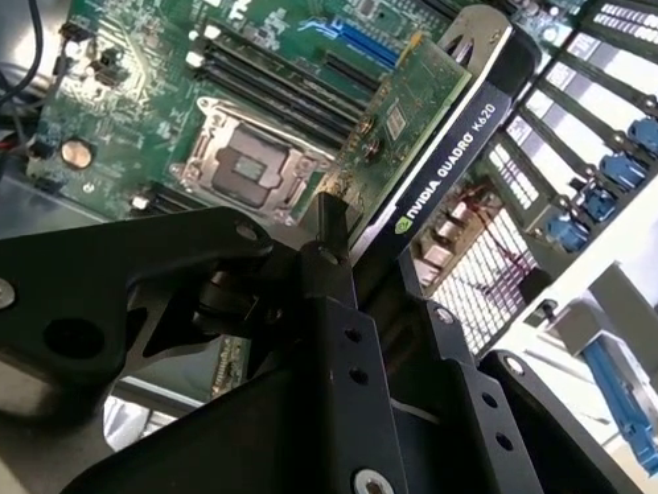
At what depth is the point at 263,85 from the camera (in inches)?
13.83

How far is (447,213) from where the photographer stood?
0.391 m

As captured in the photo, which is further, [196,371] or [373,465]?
[196,371]

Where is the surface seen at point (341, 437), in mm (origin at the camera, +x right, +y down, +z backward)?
(2, 25, -67)

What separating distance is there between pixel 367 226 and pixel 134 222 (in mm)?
57

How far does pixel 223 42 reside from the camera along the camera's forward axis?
33.6 centimetres

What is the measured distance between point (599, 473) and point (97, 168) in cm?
38.1

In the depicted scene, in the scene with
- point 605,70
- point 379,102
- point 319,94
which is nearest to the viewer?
point 379,102

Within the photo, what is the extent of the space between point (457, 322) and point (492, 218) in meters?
0.262

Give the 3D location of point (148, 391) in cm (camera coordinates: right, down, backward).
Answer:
(-10.3, 8.3, -29.8)

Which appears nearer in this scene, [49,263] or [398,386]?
[49,263]

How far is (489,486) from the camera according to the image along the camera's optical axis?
7.0 cm

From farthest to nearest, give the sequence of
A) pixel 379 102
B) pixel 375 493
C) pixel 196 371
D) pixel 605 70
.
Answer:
pixel 196 371, pixel 605 70, pixel 379 102, pixel 375 493

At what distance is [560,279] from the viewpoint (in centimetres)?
25.6

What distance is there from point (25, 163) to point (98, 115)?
0.071m

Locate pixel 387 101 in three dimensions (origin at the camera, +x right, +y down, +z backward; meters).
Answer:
(0.017, -0.043, -0.155)

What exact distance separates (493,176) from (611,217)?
0.366 feet

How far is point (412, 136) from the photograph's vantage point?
0.127 m

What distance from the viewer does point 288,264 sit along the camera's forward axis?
0.382ft

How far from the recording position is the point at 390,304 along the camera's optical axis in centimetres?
12.9

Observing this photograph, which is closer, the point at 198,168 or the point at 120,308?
the point at 120,308

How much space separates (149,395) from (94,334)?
0.251 m

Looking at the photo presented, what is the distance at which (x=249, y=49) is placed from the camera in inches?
13.41
